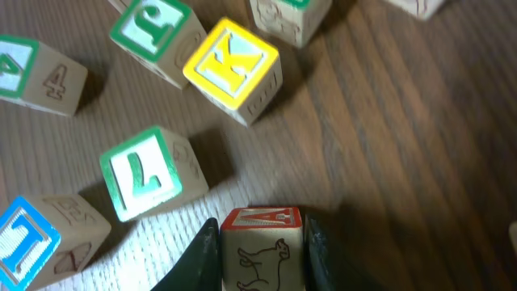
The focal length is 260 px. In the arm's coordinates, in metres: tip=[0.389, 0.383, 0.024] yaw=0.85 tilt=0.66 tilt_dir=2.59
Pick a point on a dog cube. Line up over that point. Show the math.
Dog cube: at (261, 230)
Where the gripper would land: (255, 240)
Error right in the picture ≈ 0.003 m
Error up in the picture ≈ 0.004 m
Picture right, in the arm's axes = (cos(yaw), sin(yaw)) = (cos(0.85), sin(0.85)) = (0.660, 0.751)
Picture up, in the arm's axes = (-sin(yaw), cos(yaw)) = (-0.751, 0.660)
Move = error right × picture right + error up × picture up = 0.003 × (0.660, 0.751) + 0.004 × (-0.751, 0.660) = (-0.001, 0.005) m
New position = tip + move = (0.389, 0.383) + (-0.001, 0.005) = (0.388, 0.388) m
Length of the move = √((-0.001)² + 0.005²) = 0.005 m
Already lined up (within 0.02 m)? 0.005 < 0.02, so yes
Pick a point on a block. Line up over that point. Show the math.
Block: at (42, 77)
Where the gripper would land: (255, 240)
Error right in the picture ≈ -0.107 m
Error up in the picture ≈ 0.072 m
Picture right, in the arm's axes = (cos(yaw), sin(yaw)) = (cos(0.85), sin(0.85)) = (0.660, 0.751)
Picture up, in the arm's axes = (-sin(yaw), cos(yaw)) = (-0.751, 0.660)
Move = error right × picture right + error up × picture up = -0.107 × (0.660, 0.751) + 0.072 × (-0.751, 0.660) = (-0.125, -0.033) m
New position = tip + move = (0.389, 0.383) + (-0.125, -0.033) = (0.264, 0.350) m
Length of the move = √((-0.125)² + (-0.033)²) = 0.129 m
Already lined up (within 0.02 m)? 0.129 ≥ 0.02, so no
